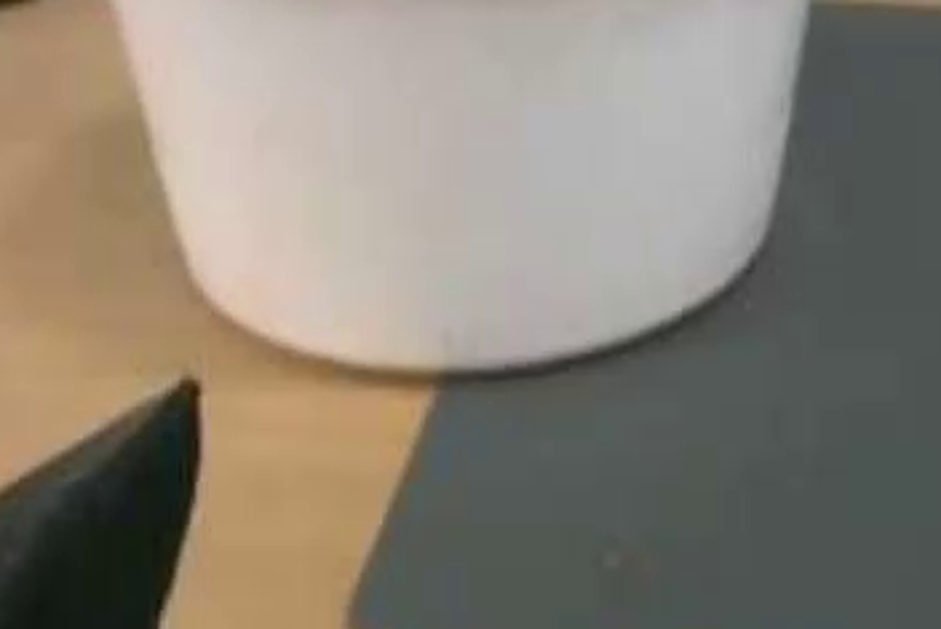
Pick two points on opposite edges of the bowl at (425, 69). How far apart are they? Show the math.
Real span ≈ 18.4 cm
Opposite edges: (139, 104), (805, 24)
Span in the image = √((805 − 139)² + (104 − 24)²) = 671 px
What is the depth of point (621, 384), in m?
0.35
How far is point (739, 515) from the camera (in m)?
0.31
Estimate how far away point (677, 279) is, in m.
0.36
